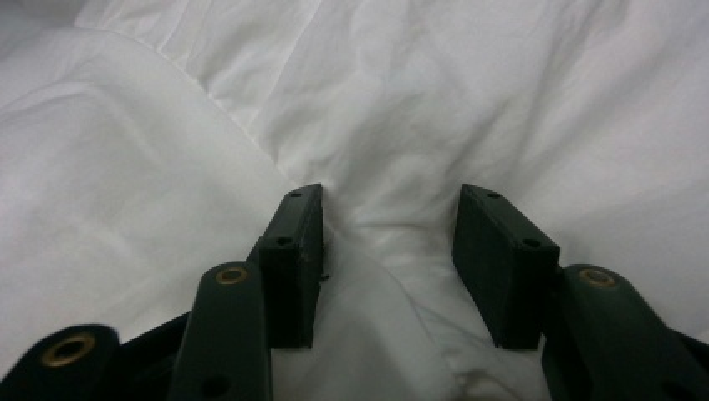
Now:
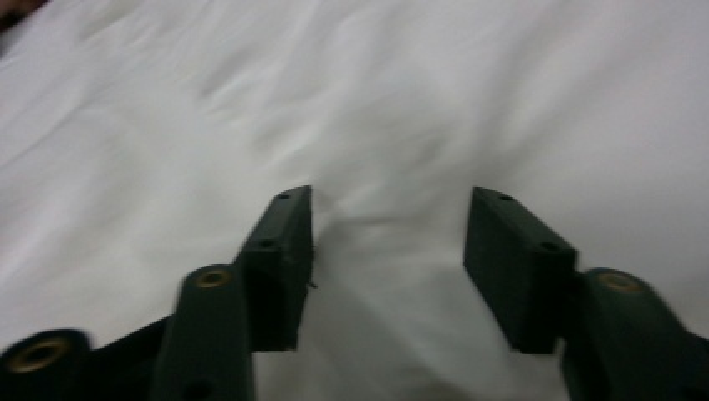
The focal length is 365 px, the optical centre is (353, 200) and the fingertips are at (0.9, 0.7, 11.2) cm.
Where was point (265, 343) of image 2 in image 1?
[280, 340]
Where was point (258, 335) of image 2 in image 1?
[274, 331]
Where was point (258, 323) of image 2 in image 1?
[274, 320]
